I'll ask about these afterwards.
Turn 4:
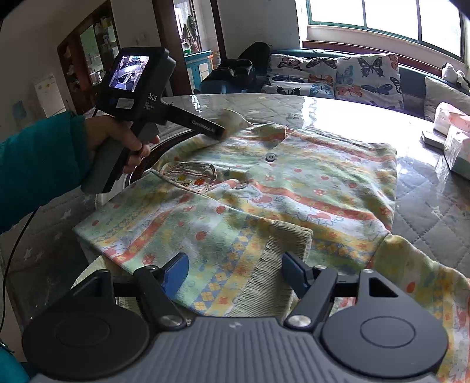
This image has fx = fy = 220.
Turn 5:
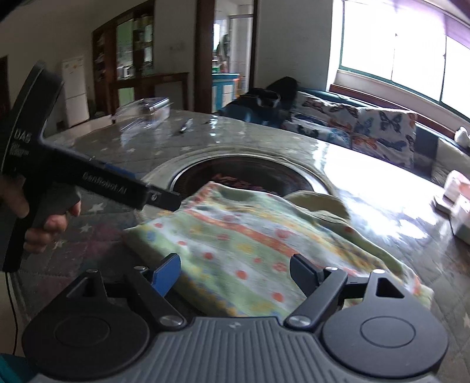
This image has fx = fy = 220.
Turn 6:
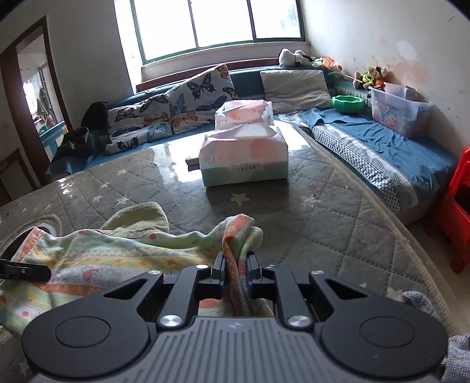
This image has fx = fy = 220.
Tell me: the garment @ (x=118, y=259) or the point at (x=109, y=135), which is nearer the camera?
the garment @ (x=118, y=259)
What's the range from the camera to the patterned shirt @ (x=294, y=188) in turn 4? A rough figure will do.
23 cm
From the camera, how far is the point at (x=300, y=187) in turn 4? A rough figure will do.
23 cm
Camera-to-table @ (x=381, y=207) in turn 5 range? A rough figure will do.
31 cm
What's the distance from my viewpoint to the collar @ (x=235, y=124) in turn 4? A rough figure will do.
35 cm
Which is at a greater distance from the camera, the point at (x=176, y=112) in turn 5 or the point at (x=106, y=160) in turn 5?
the point at (x=176, y=112) in turn 5
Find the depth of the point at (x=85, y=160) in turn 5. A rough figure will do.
12 cm
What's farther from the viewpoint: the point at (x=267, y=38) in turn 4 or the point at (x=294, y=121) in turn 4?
the point at (x=267, y=38) in turn 4
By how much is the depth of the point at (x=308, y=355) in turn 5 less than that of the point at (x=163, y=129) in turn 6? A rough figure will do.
152 cm
